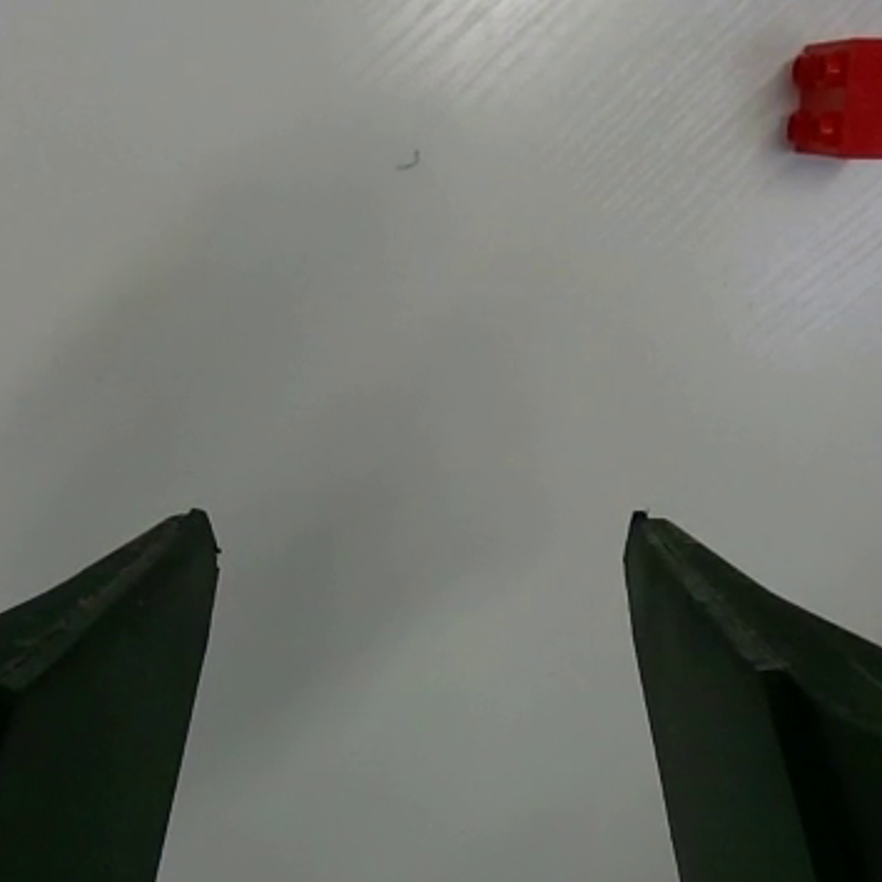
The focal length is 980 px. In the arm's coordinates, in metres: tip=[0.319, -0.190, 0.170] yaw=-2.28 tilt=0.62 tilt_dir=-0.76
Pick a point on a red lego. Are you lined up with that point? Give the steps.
Red lego: pixel (858, 83)
Where the gripper would land if lowered straight down: (416, 343)
Offset right in the picture ≈ 0.120 m
Offset up in the picture ≈ 0.075 m
Picture right, in the arm's axes = (cos(yaw), sin(yaw)) = (cos(-2.28), sin(-2.28)) = (-0.651, -0.759)
Picture up, in the arm's axes = (-sin(yaw), cos(yaw)) = (0.759, -0.651)
Move = offset right × picture right + offset up × picture up = 0.120 × (-0.651, -0.759) + 0.075 × (0.759, -0.651) = (-0.021, -0.140) m
Goal = tip + move = (0.319, -0.190) + (-0.021, -0.140) = (0.298, -0.330) m
Distance to move = √((-0.021)² + (-0.140)²) = 0.142 m
Lined up (within 0.02 m)? 0.142 ≥ 0.02, so no
